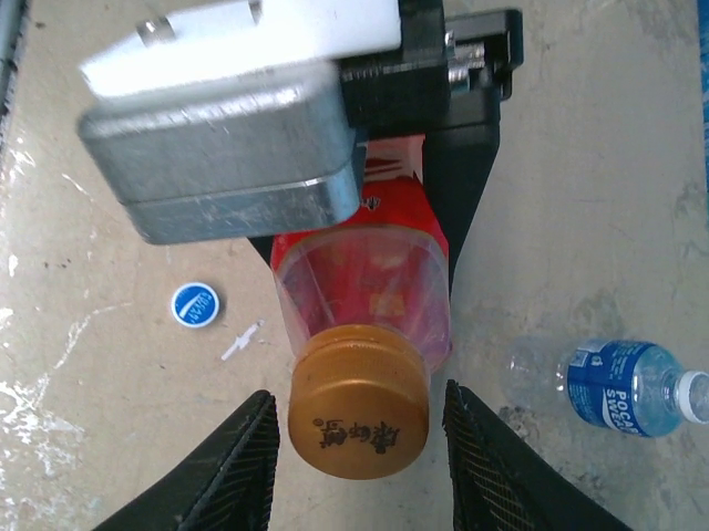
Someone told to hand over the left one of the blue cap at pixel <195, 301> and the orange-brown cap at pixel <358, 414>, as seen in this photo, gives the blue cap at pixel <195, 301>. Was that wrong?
no
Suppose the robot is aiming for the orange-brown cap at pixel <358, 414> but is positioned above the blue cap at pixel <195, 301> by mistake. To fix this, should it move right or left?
right
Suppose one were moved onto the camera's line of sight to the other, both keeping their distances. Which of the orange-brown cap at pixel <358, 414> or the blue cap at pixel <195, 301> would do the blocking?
the orange-brown cap
